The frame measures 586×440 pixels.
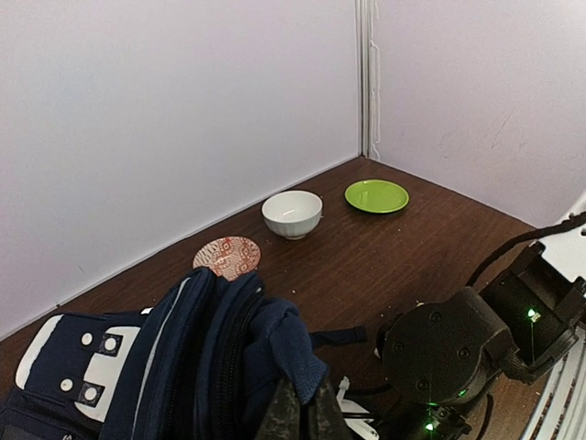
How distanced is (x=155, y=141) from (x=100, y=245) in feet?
0.80

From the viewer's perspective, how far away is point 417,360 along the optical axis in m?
0.15

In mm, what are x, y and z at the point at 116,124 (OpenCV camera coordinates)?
(-347, -198, 489)

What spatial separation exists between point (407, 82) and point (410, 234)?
463mm

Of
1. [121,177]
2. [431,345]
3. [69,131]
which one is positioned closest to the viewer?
[431,345]

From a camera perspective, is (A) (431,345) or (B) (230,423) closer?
(B) (230,423)

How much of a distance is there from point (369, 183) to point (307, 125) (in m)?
0.23

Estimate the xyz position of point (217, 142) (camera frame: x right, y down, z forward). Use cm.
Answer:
(-18.5, -19.2, 65.3)

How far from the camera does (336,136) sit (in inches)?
35.27

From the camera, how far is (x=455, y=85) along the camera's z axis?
66.8 cm

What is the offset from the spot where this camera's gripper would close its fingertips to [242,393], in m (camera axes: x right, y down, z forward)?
(-0.023, 0.009, 0.011)

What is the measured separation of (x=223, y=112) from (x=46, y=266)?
507 millimetres

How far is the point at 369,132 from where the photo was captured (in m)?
0.96

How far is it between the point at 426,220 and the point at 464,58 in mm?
425

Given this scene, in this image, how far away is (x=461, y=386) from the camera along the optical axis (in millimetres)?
124

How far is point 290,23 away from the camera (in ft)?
2.08

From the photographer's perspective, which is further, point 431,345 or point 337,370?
point 337,370

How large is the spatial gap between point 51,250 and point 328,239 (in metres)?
0.57

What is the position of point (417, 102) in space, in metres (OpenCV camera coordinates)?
(0.331, -0.360, 0.784)

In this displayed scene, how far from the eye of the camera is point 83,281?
0.55 metres

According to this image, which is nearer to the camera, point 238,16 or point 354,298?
point 354,298

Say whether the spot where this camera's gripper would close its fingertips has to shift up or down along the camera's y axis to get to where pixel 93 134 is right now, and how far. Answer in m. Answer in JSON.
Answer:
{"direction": "up", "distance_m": 0.228}

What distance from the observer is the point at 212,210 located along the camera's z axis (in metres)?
0.72

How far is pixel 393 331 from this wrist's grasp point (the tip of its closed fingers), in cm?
8.6

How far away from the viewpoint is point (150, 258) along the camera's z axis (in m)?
0.62

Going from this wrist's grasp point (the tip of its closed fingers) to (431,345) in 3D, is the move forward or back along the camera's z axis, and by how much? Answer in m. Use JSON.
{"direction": "forward", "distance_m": 0.052}

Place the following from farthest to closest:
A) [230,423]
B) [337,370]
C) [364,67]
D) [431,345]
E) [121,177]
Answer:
1. [364,67]
2. [121,177]
3. [337,370]
4. [431,345]
5. [230,423]
